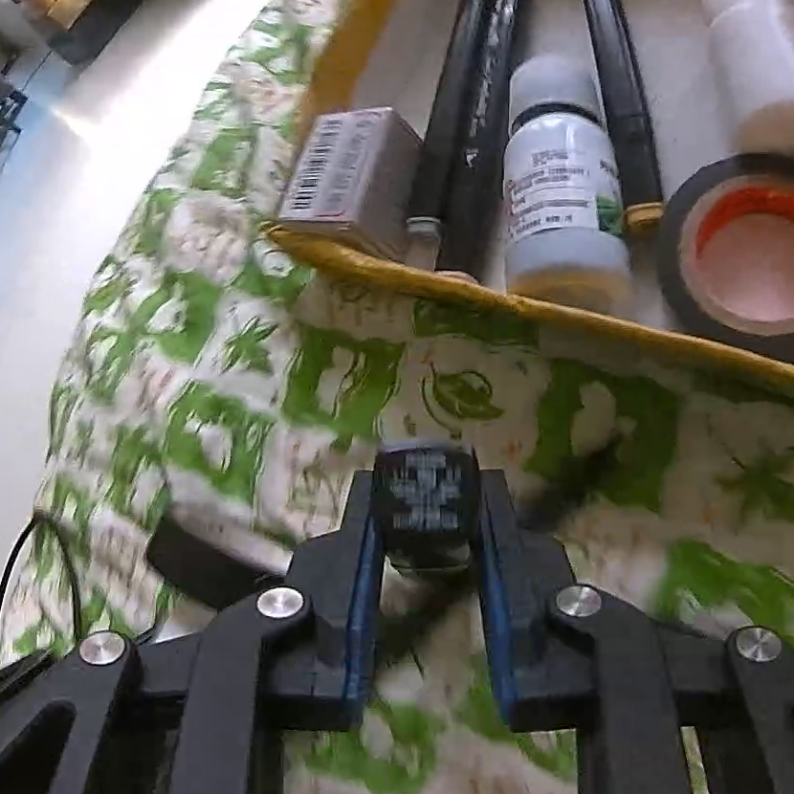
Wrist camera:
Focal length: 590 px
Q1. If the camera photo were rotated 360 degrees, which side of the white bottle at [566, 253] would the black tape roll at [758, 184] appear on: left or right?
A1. right

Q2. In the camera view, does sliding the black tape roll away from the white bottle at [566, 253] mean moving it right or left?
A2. right

